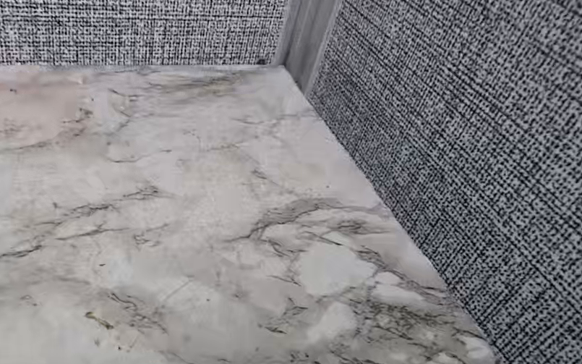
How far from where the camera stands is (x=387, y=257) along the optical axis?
0.36 metres

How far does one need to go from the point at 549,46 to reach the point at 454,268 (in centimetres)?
14.6

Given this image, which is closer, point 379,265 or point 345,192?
point 379,265

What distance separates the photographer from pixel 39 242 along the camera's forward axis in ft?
0.89

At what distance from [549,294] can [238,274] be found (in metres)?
0.19

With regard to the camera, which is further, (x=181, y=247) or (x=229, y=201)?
(x=229, y=201)

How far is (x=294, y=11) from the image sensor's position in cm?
49.4

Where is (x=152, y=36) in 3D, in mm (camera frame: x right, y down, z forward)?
(-131, -126, 449)

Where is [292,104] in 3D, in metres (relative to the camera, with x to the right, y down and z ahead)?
(-0.004, -0.067, 0.486)

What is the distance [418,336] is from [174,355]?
148 millimetres

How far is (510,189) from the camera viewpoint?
14.58 inches

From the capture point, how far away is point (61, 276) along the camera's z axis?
25.8 cm

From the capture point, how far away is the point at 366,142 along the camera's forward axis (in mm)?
483

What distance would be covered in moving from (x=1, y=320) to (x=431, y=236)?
320mm

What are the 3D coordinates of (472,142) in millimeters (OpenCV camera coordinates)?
(123, -24, 397)

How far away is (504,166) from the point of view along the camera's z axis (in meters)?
0.38

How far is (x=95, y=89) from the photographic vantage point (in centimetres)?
41.5

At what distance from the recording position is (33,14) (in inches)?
15.49

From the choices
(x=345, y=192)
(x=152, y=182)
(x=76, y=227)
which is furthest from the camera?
(x=345, y=192)

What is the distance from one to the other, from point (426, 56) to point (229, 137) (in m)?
0.16

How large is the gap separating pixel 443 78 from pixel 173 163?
215mm

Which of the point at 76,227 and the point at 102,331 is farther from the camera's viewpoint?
the point at 76,227

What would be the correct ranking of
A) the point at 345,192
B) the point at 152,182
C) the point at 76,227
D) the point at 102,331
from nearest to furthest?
the point at 102,331 → the point at 76,227 → the point at 152,182 → the point at 345,192
